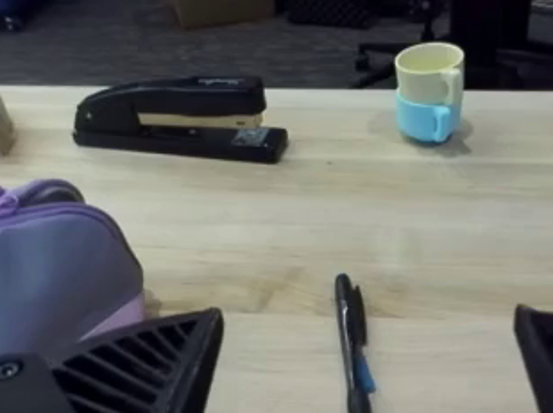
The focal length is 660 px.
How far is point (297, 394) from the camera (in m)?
0.358
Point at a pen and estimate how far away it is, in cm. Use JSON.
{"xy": [349, 304], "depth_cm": 39.7}
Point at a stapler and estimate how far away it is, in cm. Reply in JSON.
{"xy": [192, 117], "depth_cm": 53.2}
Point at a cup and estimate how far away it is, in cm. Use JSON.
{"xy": [430, 63], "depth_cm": 54.1}
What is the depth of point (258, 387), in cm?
36.2
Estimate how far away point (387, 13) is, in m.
3.206
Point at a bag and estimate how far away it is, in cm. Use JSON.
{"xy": [17, 281], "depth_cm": 32.6}
